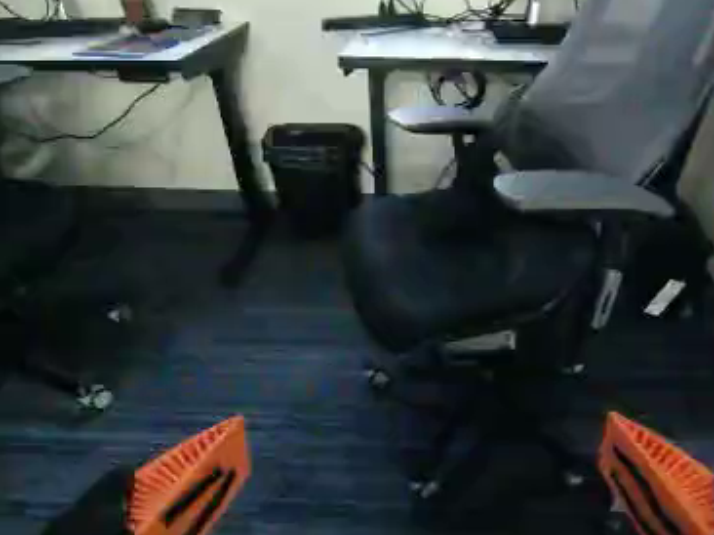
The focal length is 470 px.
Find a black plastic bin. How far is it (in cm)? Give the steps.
Location: (313, 180)
Endpoints: (313, 123), (313, 235)
Apparent size = 235 - 123 = 112 px
True size: about 43.2 cm
Distance from the camera = focal length * true size / apparent size = 470 * 43.2 / 112 = 181.3 cm
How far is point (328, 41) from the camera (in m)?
1.687
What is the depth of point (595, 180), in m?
0.596
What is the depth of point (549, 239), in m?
0.940
